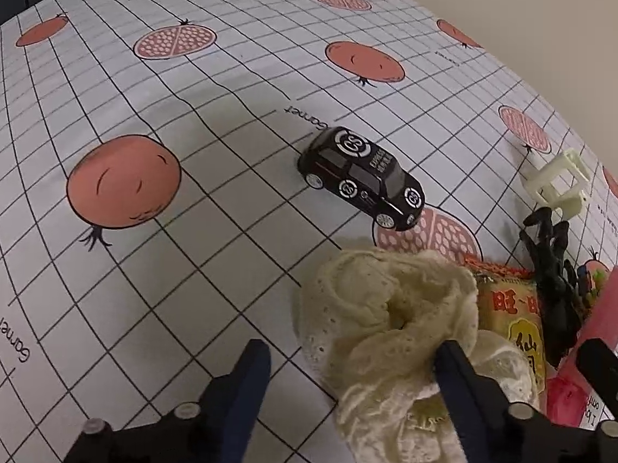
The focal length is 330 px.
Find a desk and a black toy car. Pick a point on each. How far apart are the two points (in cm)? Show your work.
Desk: at (135, 78), depth ≈ 17.4 cm
Black toy car: at (363, 178), depth ≈ 16.3 cm
Offset across the image ≈ 18.2 cm
Depth offset = 17.4 - 16.3 = 1.1 cm
Straight-line distance = √(offset across the image² + depth offset²) = √(18.2² + 1.1²) = 18.2 cm
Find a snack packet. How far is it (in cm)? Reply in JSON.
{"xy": [512, 317], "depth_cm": 15.4}
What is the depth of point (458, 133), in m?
0.24
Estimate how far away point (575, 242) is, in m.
0.24
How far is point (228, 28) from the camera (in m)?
0.22
